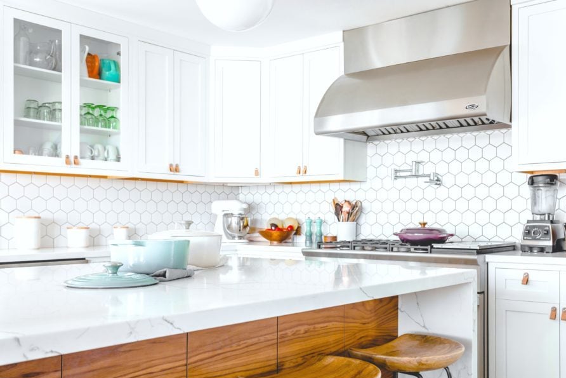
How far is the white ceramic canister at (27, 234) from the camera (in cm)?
346.5
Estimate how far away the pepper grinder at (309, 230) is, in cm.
431.6
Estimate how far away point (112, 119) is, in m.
3.72
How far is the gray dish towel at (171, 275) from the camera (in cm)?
162.1
